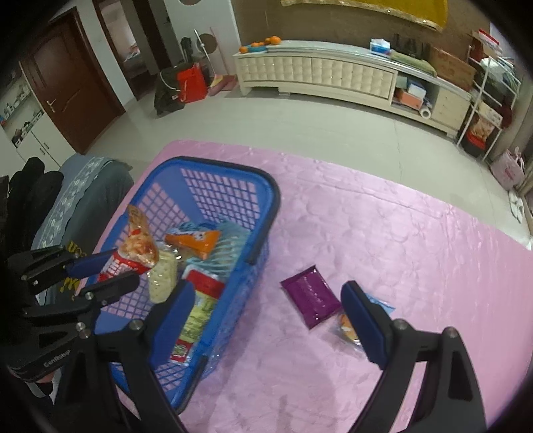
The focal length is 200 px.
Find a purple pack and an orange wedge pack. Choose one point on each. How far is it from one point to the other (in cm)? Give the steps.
Purple pack: at (310, 296), depth ≈ 24.2 cm
Orange wedge pack: at (193, 241), depth ≈ 22.2 cm
Gap in the image plane ≈ 15.5 cm
Depth gap = 24.2 - 22.2 = 2.0 cm
Straight-line distance = sqrt(gap in the image plane^2 + depth gap^2) = sqrt(15.5^2 + 2.0^2) = 15.6 cm
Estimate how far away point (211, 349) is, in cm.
12.7
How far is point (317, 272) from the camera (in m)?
0.255
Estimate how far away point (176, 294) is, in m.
0.086
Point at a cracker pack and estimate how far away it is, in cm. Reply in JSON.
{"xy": [163, 276], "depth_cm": 23.3}
